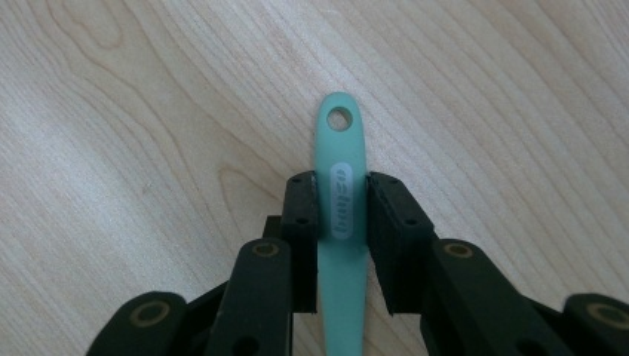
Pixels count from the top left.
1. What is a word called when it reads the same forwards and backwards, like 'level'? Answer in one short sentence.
A word that reads the same in both directions is called a palindrome.
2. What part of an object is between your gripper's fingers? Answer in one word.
Handle
3. What's the depth to the surface at 71,321?
around 11.1 centimeters
4. Which one is less deep in the scene, the surface at 48,21 or the surface at 493,269?
the surface at 493,269
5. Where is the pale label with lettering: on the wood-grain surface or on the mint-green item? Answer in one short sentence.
The pale label is on the mint-green item.
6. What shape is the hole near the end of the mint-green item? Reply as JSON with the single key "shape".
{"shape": "round"}
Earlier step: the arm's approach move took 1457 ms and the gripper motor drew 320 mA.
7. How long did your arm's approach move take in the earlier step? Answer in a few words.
1457 ms
8. Is the slim mint-green handle seen at 340,140 less than 5 centimeters away from where the picture was taken?
no
